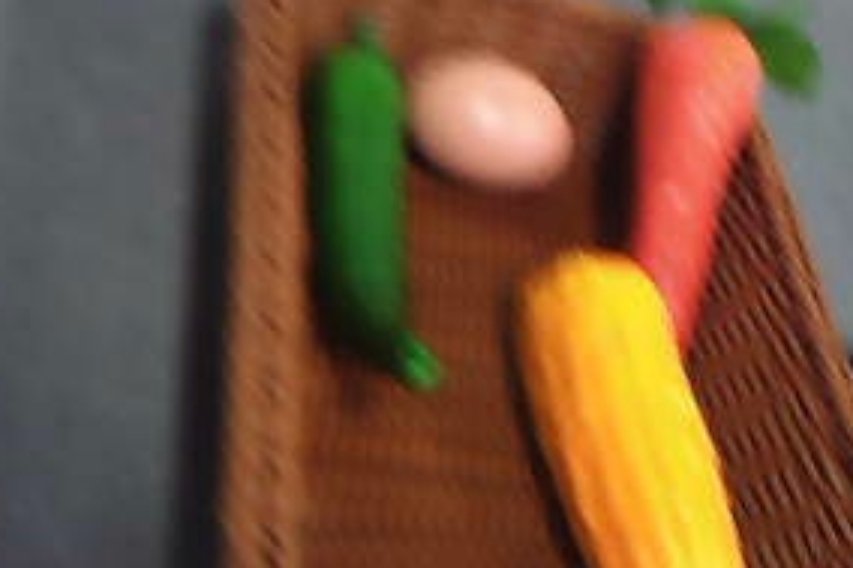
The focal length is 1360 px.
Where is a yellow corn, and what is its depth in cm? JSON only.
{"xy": [617, 416], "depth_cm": 38.7}
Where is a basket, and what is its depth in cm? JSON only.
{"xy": [385, 509], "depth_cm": 38.6}
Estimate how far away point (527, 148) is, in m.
0.47
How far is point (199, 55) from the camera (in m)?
0.48
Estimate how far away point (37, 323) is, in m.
0.38
